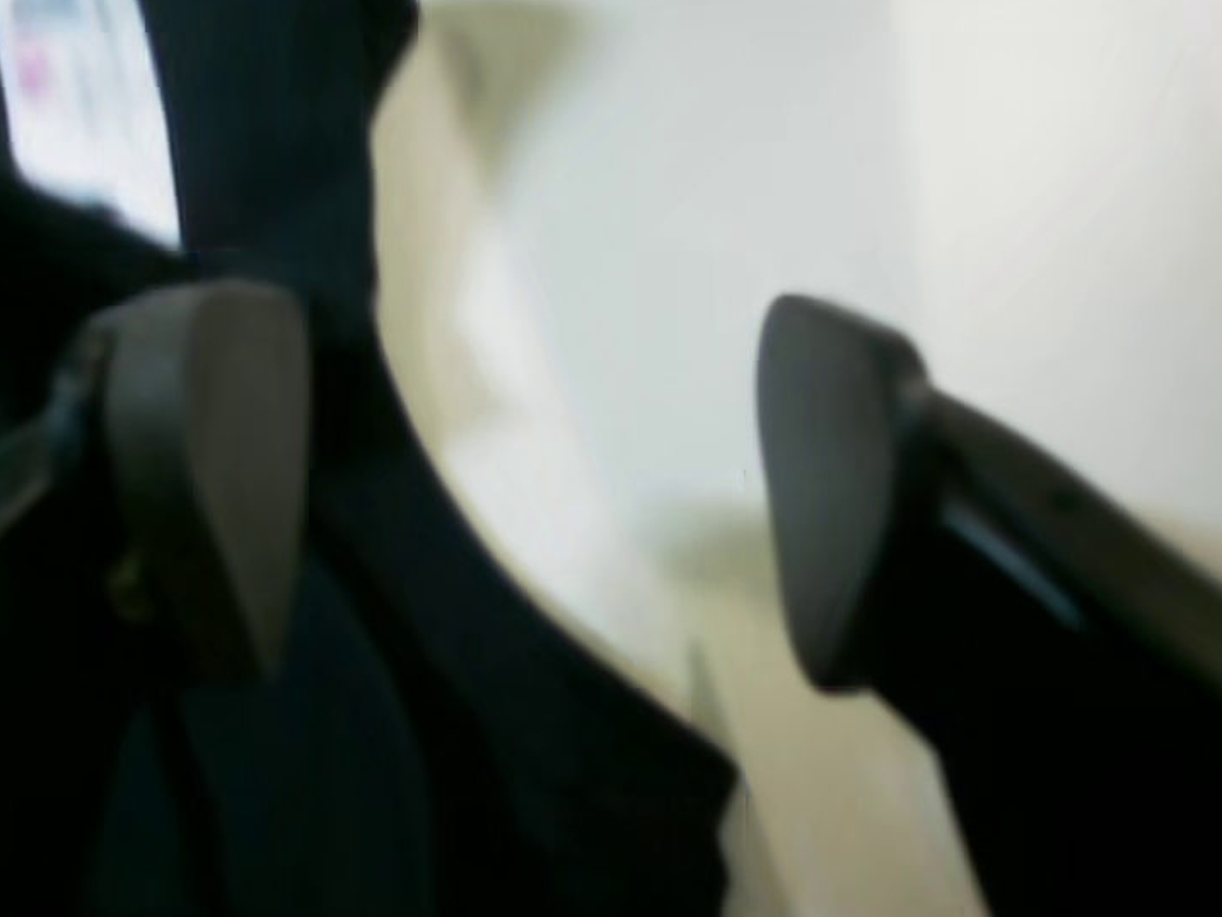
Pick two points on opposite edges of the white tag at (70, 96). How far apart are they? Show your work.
Actual size: about 2.7 cm
Edge pixels: (7, 109), (155, 81)
Size in pixels = sqrt((155 - 7)^2 + (109 - 81)^2) = 151 px
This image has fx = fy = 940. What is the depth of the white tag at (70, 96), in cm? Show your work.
Depth = focal length * actual size / size in pixels = 940 * 2.7 / 151 = 16.8 cm
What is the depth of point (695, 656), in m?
0.156
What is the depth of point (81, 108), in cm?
16.7
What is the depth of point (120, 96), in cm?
16.7
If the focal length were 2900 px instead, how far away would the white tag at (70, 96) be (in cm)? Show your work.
Depth = focal length * actual size / size in pixels = 2900 * 2.7 / 151 = 51.9 cm
